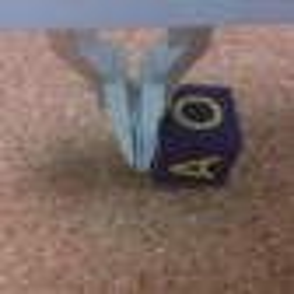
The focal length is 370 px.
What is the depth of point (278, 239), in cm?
16.1
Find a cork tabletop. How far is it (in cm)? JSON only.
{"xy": [106, 236], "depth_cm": 16.8}
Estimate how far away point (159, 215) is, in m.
0.17
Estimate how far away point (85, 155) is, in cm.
19.5
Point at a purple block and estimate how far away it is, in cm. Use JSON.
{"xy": [197, 141], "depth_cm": 16.7}
